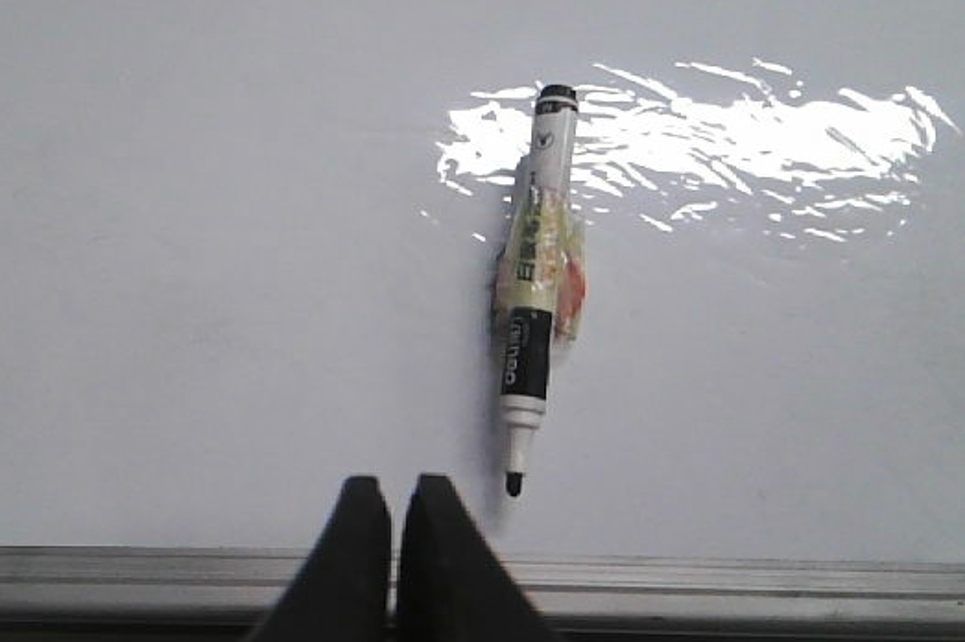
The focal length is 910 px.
Operator: How far does the arm still need to advance before the fingertips are even with the marker?
A: 0.344 m
B: 0.241 m
C: 0.117 m
D: 0.168 m
Robot: D
Operator: State whether the marker appears left or right of the gripper.
A: left
B: right
Robot: B
